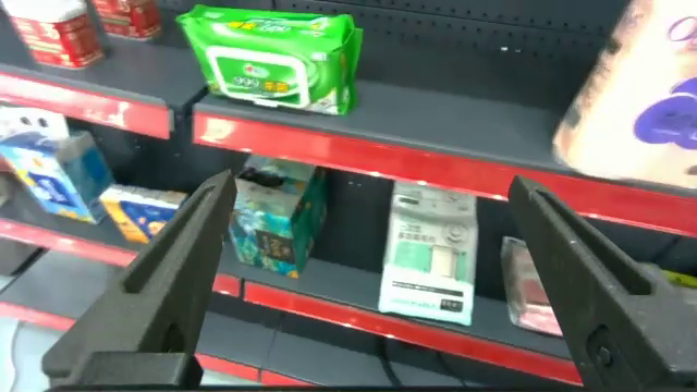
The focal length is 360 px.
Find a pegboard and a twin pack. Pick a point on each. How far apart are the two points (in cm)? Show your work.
Pegboard: at (405, 26), depth ≈ 61.5 cm
Twin pack: at (427, 289), depth ≈ 67.9 cm
Difference in the image plane ≈ 47.1 cm
Depth difference = 67.9 − 61.5 = 6.4 cm
Distance = √(difference in the image plane² + depth difference²) = √(47.1² + 6.4²) = 47.5 cm
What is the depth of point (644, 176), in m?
0.362
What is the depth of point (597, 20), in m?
0.545
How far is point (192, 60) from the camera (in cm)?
54.2
